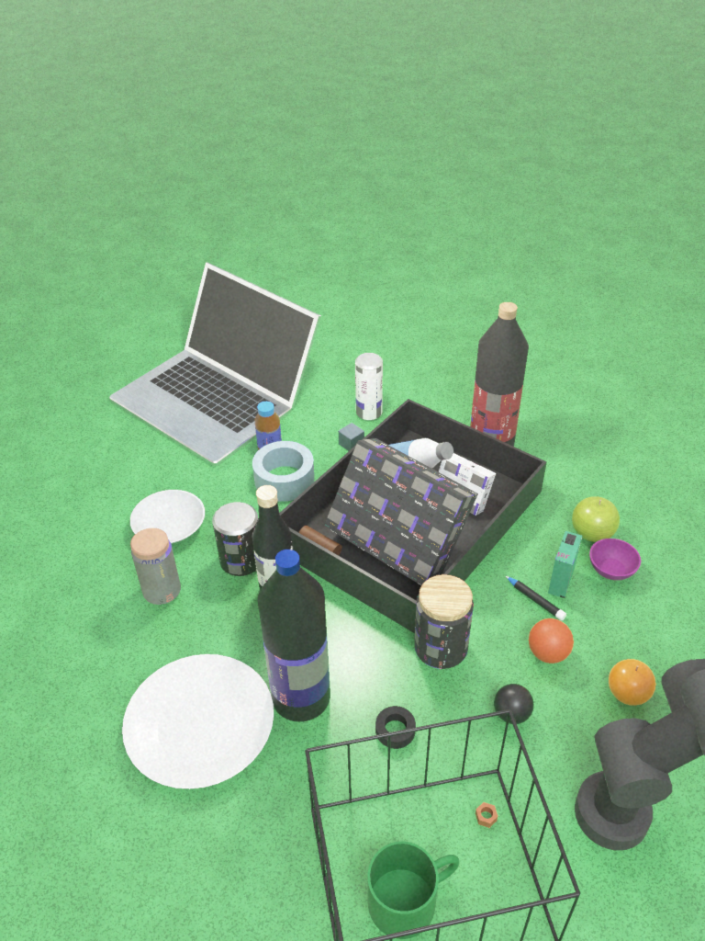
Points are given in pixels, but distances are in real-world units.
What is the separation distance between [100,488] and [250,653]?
483mm

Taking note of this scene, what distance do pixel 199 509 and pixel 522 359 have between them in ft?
2.06

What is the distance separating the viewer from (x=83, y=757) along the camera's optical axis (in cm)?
125.0

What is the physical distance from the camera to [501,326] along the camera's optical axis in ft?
4.97

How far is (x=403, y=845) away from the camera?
42.43 inches

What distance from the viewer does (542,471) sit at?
157.5cm

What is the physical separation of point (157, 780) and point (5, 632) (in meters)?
0.39

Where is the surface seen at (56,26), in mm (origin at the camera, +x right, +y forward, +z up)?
(-1207, 3602, 1810)

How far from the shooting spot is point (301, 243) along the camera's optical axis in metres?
2.29

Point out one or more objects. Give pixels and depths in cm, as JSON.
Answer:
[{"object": "can", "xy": [369, 386], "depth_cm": 170.9}, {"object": "box", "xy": [399, 510], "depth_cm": 142.6}]

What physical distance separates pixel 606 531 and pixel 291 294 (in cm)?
100.0

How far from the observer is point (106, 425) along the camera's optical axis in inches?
69.86

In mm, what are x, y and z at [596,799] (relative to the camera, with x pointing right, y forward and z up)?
(315, 1143, -425)

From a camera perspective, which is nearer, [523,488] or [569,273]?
[523,488]

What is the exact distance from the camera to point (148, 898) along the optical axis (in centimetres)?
111.0

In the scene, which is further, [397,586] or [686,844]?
[397,586]

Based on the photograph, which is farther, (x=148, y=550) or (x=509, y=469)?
(x=509, y=469)

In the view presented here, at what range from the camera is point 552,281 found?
213.9 centimetres
